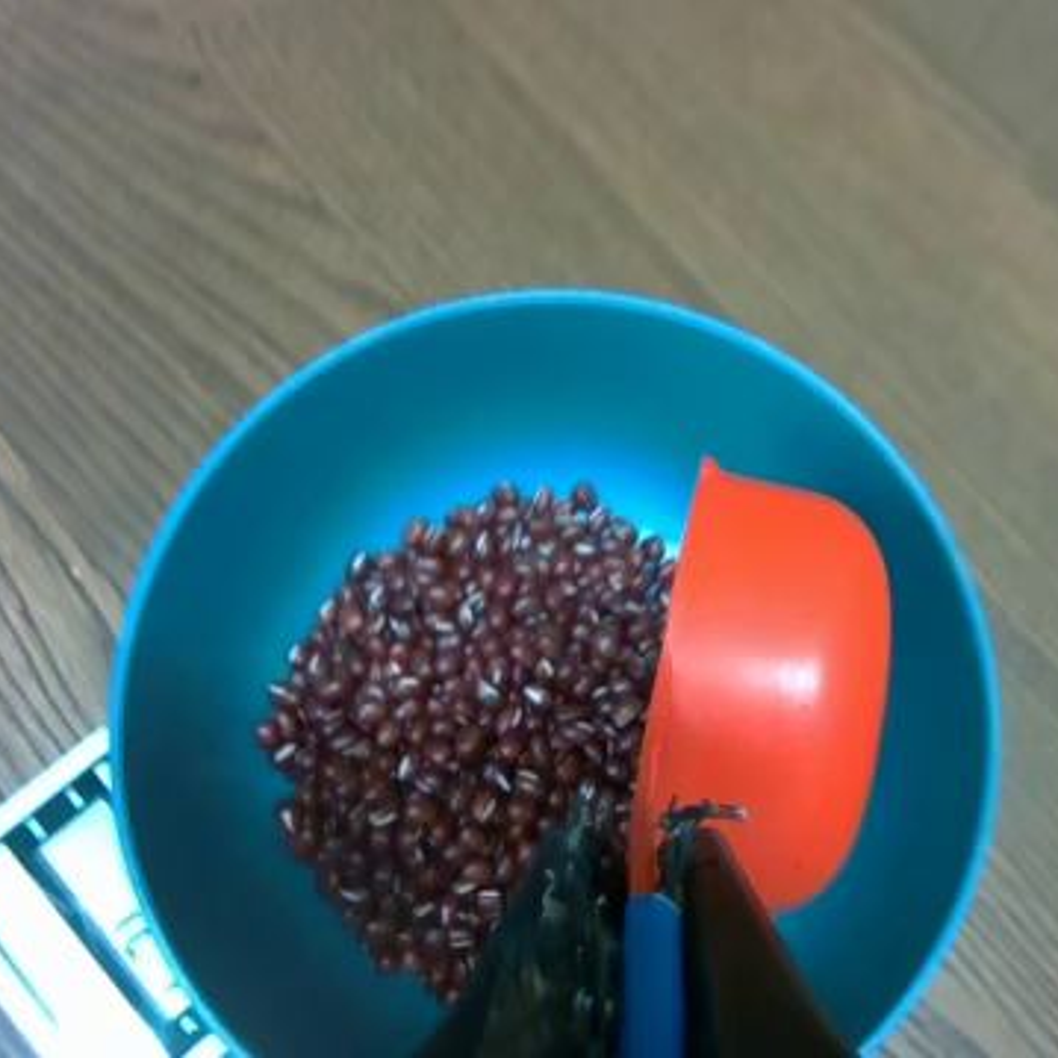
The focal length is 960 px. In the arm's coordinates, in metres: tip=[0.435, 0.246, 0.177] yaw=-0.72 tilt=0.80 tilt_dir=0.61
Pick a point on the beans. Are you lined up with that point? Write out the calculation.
Beans: at (452, 720)
Where the gripper would land if lowered straight down: (533, 868)
Gap right in the image ≈ -0.020 m
Gap up in the image ≈ 0.032 m
Image right, in the arm's axes = (cos(yaw), sin(yaw)) = (cos(-0.72), sin(-0.72)) = (0.752, -0.659)
Image up, in the arm's axes = (-sin(yaw), cos(yaw)) = (0.659, 0.752)
Move = gap right × image right + gap up × image up = -0.020 × (0.752, -0.659) + 0.032 × (0.659, 0.752) = (0.006, 0.037) m
New position = tip + move = (0.435, 0.246) + (0.006, 0.037) = (0.441, 0.283) m
Distance to move = √(0.006² + 0.037²) = 0.037 m
Lined up (within 0.02 m)? 0.037 ≥ 0.02, so no
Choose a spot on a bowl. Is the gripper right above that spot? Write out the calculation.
Bowl: at (201, 635)
Where the gripper would land if lowered straight down: (533, 868)
Gap right in the image ≈ -0.071 m
Gap up in the image ≈ 0.043 m
Image right, in the arm's axes = (cos(yaw), sin(yaw)) = (cos(-0.72), sin(-0.72)) = (0.752, -0.659)
Image up, in the arm's axes = (-sin(yaw), cos(yaw)) = (0.659, 0.752)
Move = gap right × image right + gap up × image up = -0.071 × (0.752, -0.659) + 0.043 × (0.659, 0.752) = (-0.025, 0.079) m
New position = tip + move = (0.435, 0.246) + (-0.025, 0.079) = (0.410, 0.325) m
Distance to move = √((-0.025)² + 0.079²) = 0.083 m
Lined up (within 0.02 m)? 0.083 ≥ 0.02, so no
